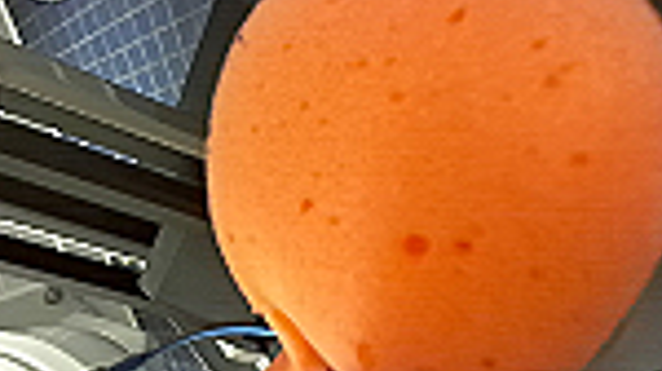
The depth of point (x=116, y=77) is 83.8 centimeters.
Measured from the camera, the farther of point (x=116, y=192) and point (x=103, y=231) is point (x=103, y=231).
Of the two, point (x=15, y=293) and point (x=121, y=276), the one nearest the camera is point (x=121, y=276).
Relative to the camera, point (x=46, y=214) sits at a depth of 25.4 centimeters.
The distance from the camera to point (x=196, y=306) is 25.9 centimeters.
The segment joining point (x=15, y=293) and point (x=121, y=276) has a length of 92.1 centimeters.
